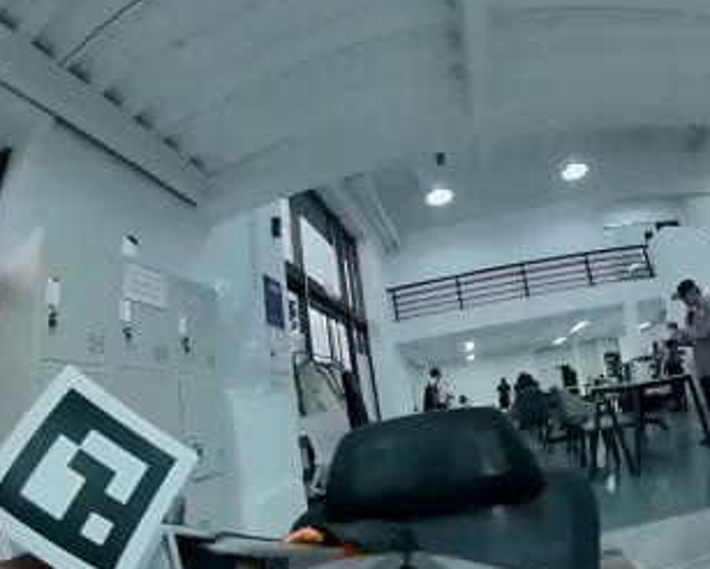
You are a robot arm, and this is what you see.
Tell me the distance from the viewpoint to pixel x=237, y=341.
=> Maybe 2.551 m.
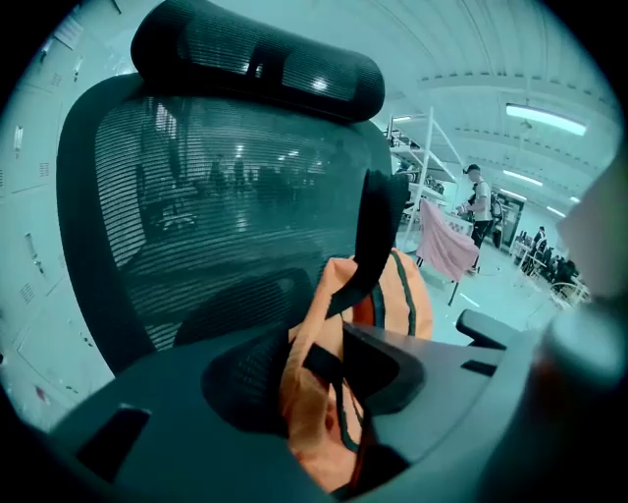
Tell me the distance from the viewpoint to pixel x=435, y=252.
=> Maybe 1.193 m.
